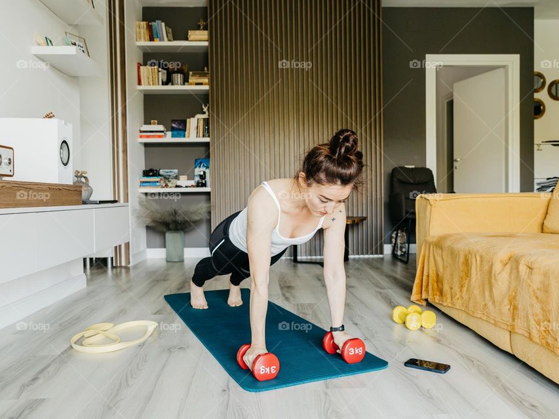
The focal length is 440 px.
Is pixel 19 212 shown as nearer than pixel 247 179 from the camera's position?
Yes

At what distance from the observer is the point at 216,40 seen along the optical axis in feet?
14.8

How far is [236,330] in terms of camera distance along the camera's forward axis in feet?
6.93

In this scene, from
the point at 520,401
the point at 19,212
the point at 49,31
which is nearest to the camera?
the point at 520,401

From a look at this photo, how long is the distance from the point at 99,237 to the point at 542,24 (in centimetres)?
543

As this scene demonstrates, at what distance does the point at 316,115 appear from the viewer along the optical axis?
4.59 meters

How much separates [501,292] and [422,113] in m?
3.48

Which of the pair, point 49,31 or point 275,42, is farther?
point 275,42

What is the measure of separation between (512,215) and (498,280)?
0.92 m

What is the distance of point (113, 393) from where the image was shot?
1451 millimetres

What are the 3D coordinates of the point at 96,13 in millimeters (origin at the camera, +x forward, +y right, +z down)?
(3404, -1416, -1514)

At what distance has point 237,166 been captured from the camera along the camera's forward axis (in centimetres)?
458

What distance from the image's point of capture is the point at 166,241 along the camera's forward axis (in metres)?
4.55

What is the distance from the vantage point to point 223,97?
178 inches

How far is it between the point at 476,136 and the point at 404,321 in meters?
3.76

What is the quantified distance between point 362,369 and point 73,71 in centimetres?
298

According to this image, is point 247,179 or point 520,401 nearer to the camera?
point 520,401

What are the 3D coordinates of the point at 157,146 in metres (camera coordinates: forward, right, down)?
(4.77, -1.32, -0.68)

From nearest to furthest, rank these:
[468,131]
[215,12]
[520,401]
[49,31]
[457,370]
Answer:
[520,401] → [457,370] → [49,31] → [215,12] → [468,131]

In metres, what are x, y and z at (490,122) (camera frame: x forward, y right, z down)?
(5.05, 2.43, -1.00)

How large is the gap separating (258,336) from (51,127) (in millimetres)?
1839

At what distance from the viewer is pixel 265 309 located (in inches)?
61.9

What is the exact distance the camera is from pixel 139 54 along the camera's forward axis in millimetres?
4612
